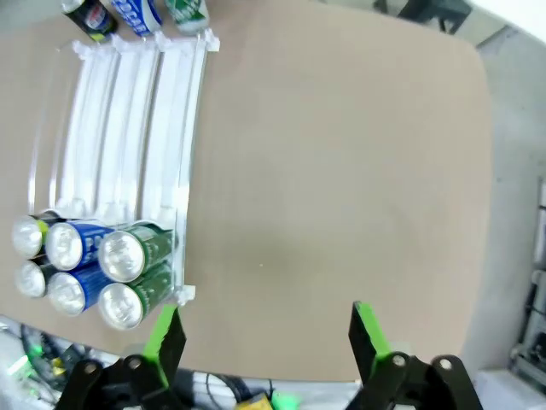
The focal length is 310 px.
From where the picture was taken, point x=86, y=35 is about 40.1 centimetres away.
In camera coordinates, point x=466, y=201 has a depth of 43.3 centimetres.
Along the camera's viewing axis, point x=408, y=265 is 43.5 centimetres out.
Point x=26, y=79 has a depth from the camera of 40.2 centimetres.
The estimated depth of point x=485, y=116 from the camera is 42.7 centimetres.
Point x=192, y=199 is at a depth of 42.0 centimetres.
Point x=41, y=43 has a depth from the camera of 39.9 centimetres.
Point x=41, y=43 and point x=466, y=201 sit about 80.0 centimetres from each other.
